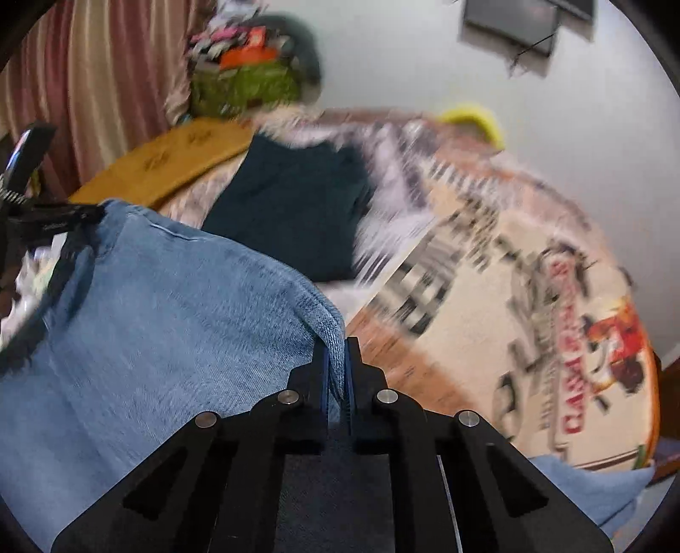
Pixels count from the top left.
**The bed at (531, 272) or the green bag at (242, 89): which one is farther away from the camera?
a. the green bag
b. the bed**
a

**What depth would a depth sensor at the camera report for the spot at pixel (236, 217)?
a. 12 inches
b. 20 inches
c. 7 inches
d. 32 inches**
a

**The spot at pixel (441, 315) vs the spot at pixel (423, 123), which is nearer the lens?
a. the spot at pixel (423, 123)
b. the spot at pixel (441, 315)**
b

